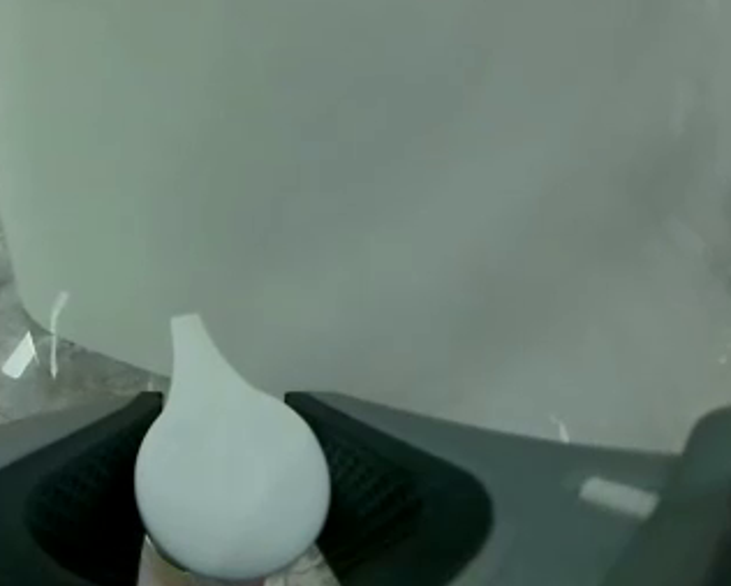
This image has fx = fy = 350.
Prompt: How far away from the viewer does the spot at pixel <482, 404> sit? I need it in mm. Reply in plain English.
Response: The spot at pixel <482, 404> is at a depth of 404 mm.

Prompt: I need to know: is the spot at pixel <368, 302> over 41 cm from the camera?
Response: nope

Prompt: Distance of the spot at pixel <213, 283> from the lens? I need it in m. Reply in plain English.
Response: The distance between the lens and the spot at pixel <213, 283> is 0.259 m.

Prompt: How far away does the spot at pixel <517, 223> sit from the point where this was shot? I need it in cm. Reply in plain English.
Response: Measured from the camera, the spot at pixel <517, 223> is 27.1 cm away.

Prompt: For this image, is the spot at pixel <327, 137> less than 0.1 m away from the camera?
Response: nope

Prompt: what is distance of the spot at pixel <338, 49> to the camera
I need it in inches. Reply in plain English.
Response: The spot at pixel <338, 49> lies at roughly 6.7 in from the camera.

